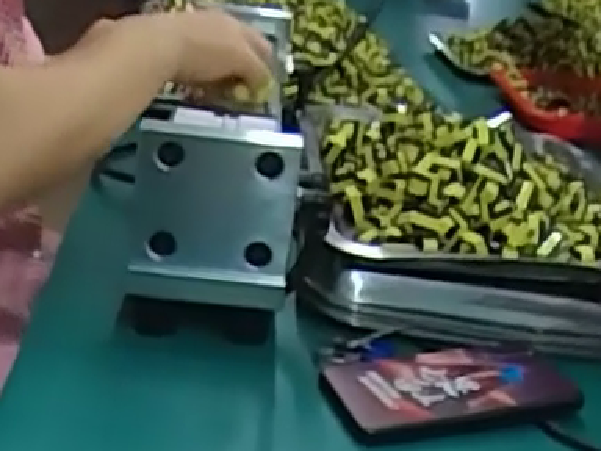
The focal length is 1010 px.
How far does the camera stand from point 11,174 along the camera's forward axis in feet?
2.118

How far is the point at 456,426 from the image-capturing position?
597mm

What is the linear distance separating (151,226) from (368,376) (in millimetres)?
164

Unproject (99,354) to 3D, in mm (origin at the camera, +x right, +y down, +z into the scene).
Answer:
(-125, 81, 638)

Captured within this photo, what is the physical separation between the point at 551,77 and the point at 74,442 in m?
1.141

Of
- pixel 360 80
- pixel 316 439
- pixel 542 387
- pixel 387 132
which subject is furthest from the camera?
pixel 360 80

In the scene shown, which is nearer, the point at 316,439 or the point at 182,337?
the point at 316,439

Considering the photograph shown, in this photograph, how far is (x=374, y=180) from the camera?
2.606 ft

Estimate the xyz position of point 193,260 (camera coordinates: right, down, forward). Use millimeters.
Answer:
(-67, 22, 632)

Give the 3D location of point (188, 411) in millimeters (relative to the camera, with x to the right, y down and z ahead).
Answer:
(-66, 110, 605)

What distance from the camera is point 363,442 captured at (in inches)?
22.97

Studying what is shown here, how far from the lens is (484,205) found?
74.9cm

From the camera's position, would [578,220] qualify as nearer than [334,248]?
No

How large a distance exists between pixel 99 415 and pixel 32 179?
6.34 inches

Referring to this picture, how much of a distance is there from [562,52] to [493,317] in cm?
94.7

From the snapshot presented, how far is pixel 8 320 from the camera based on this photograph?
0.882 m

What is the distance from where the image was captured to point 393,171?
78.7 cm

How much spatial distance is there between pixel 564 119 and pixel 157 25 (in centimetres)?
69.3

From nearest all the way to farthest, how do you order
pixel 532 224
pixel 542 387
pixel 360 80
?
pixel 542 387 < pixel 532 224 < pixel 360 80

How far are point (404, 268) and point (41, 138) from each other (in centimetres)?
26.1

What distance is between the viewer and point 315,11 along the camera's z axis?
5.341 ft

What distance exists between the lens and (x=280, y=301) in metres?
0.655
